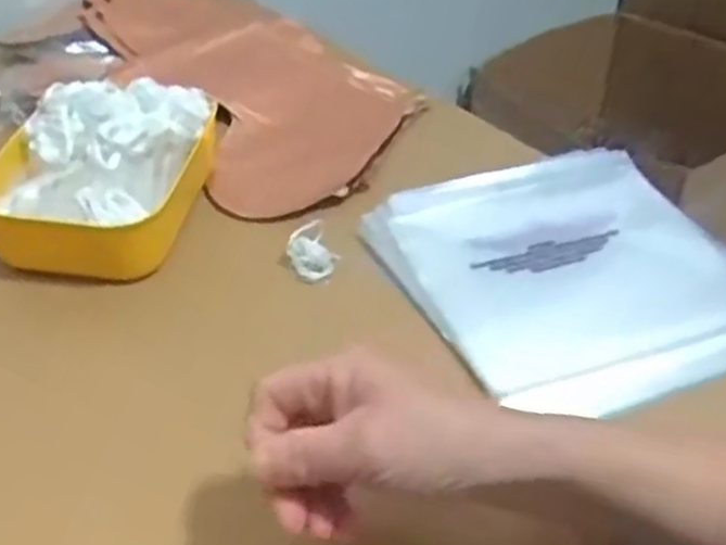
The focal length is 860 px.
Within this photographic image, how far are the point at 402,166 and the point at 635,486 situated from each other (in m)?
0.391

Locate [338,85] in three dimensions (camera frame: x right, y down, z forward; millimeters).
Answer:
(-24, -178, 821)

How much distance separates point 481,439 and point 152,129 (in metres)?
0.370

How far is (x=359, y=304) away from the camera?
584mm

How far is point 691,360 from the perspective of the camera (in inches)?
21.29

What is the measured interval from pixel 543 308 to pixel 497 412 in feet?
0.681

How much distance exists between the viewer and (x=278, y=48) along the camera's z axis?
0.836m

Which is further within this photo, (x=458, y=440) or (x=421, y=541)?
(x=421, y=541)

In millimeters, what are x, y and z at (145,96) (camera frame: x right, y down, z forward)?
(-160, -130, 636)

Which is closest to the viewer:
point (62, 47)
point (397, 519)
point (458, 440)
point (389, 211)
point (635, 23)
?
point (458, 440)

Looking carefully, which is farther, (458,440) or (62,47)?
(62,47)

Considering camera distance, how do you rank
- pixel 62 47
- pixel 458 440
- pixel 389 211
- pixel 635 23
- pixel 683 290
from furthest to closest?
pixel 635 23, pixel 62 47, pixel 389 211, pixel 683 290, pixel 458 440

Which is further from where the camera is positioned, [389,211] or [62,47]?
[62,47]

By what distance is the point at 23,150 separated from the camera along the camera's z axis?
0.638m

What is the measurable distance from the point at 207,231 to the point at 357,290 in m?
0.142

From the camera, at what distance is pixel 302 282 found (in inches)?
24.06

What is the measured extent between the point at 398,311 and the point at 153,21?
49.3 cm

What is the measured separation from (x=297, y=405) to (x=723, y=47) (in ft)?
4.400

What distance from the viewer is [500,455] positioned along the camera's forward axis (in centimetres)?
37.1

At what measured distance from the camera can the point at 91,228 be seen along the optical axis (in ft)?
1.840

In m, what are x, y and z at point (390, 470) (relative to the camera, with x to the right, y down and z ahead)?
(0.012, 0.085, 0.371)

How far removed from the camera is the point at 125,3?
2.925 feet

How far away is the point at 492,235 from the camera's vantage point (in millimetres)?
617
